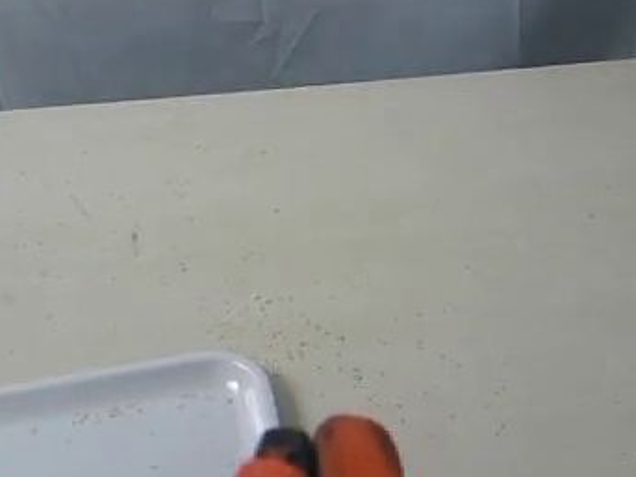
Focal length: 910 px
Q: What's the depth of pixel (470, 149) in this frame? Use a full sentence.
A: Pixel (470, 149) sits 63 cm from the camera.
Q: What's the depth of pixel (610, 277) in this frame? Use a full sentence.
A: Pixel (610, 277) sits 52 cm from the camera.
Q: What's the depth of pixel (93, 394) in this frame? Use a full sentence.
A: Pixel (93, 394) sits 46 cm from the camera.
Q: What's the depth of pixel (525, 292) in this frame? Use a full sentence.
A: Pixel (525, 292) sits 51 cm from the camera.
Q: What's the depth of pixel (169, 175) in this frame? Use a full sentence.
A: Pixel (169, 175) sits 62 cm from the camera.
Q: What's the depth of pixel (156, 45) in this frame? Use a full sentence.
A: Pixel (156, 45) sits 80 cm from the camera.
